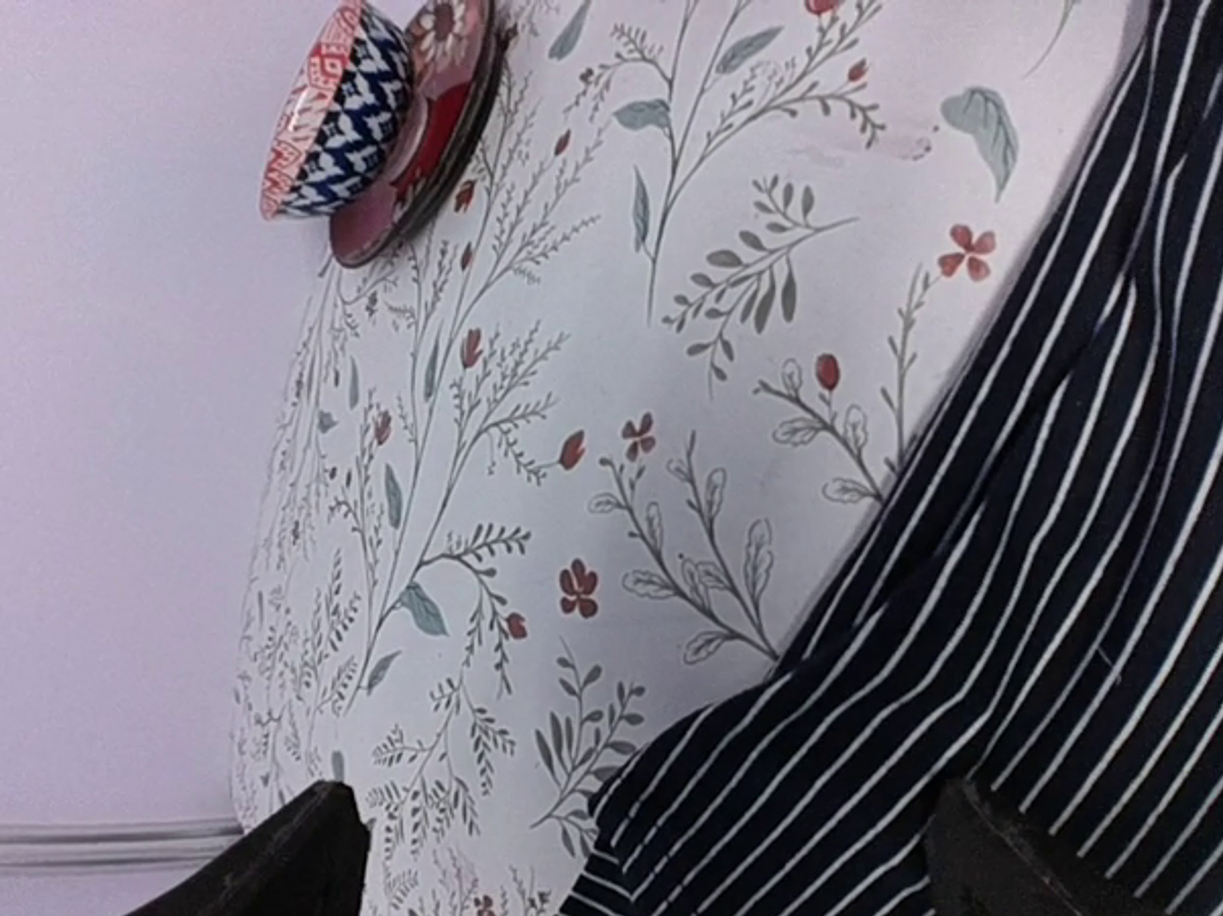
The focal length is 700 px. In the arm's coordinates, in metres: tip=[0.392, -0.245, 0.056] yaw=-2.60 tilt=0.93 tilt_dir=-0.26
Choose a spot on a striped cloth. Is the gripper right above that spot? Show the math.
Striped cloth: pixel (1061, 625)
Where the gripper would land: (780, 781)
Gap right in the picture ≈ 0.051 m
Gap up in the picture ≈ 0.029 m
Picture right, in the arm's axes = (cos(yaw), sin(yaw)) = (cos(-2.60), sin(-2.60)) = (-0.857, -0.516)
Picture up, in the arm's axes = (-sin(yaw), cos(yaw)) = (0.516, -0.857)
Move = gap right × picture right + gap up × picture up = 0.051 × (-0.857, -0.516) + 0.029 × (0.516, -0.857) = (-0.029, -0.051) m
Goal = tip + move = (0.392, -0.245) + (-0.029, -0.051) = (0.363, -0.296) m
Distance to move = √((-0.029)² + (-0.051)²) = 0.059 m
Lined up (within 0.02 m)? 0.059 ≥ 0.02, so no
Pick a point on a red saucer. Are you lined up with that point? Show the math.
Red saucer: pixel (454, 41)
Where the gripper would land: (780, 781)
Gap right in the picture ≈ -0.155 m
Gap up in the picture ≈ 0.283 m
Picture right, in the arm's axes = (cos(yaw), sin(yaw)) = (cos(-2.60), sin(-2.60)) = (-0.857, -0.516)
Picture up, in the arm's axes = (-sin(yaw), cos(yaw)) = (0.516, -0.857)
Move = gap right × picture right + gap up × picture up = -0.155 × (-0.857, -0.516) + 0.283 × (0.516, -0.857) = (0.279, -0.163) m
Goal = tip + move = (0.392, -0.245) + (0.279, -0.163) = (0.671, -0.408) m
Distance to move = √(0.279² + (-0.163)²) = 0.323 m
Lined up (within 0.02 m)? 0.323 ≥ 0.02, so no
